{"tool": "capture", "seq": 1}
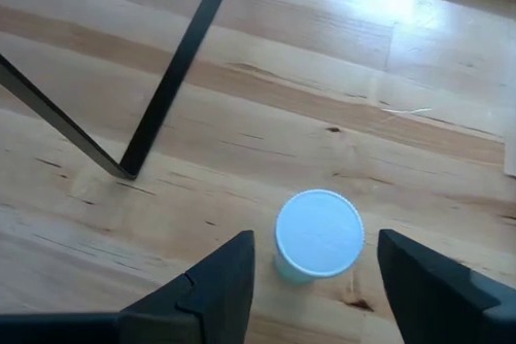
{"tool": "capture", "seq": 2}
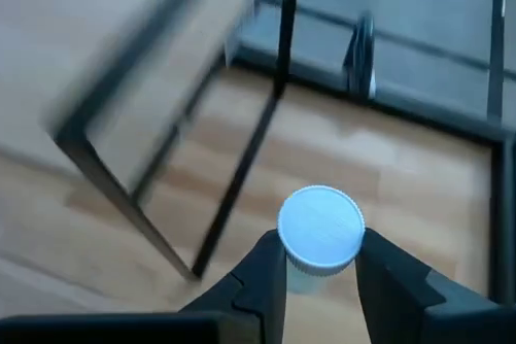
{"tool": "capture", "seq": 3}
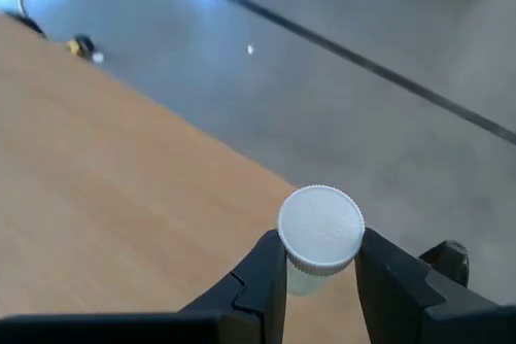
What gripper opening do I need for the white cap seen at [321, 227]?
25mm
